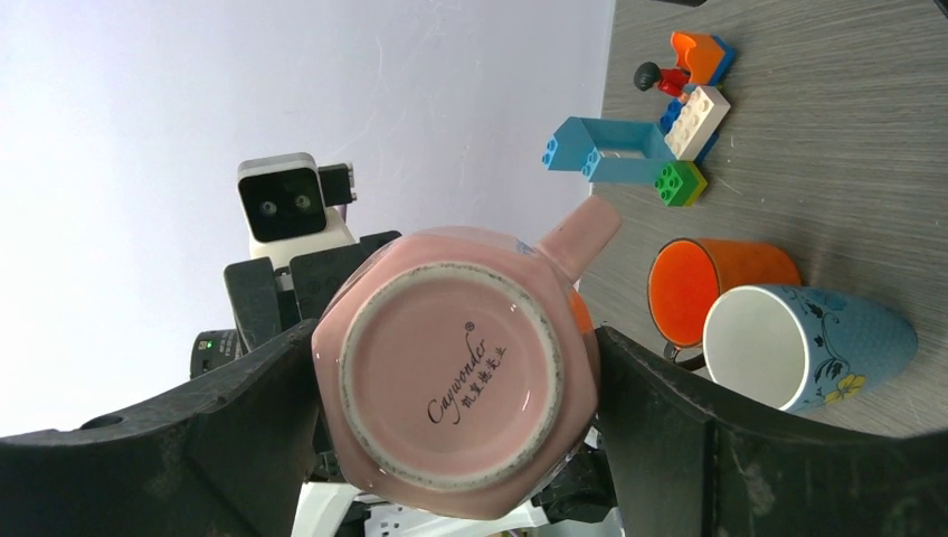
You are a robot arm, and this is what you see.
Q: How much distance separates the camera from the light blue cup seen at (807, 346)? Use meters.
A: I'd estimate 0.265 meters.
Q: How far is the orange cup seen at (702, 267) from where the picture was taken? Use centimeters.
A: I'd say 37.4 centimeters.
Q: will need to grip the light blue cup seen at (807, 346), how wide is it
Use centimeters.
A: Maybe 7.1 centimeters.
